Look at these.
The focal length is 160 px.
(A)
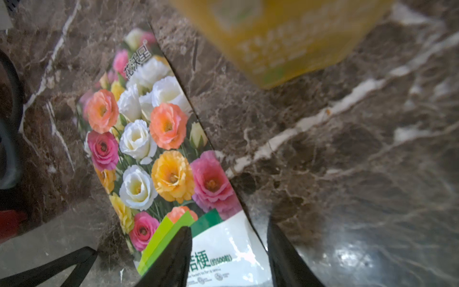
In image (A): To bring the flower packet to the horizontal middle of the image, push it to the right.
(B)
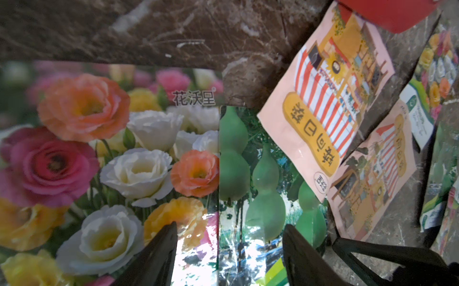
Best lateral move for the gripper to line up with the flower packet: right.
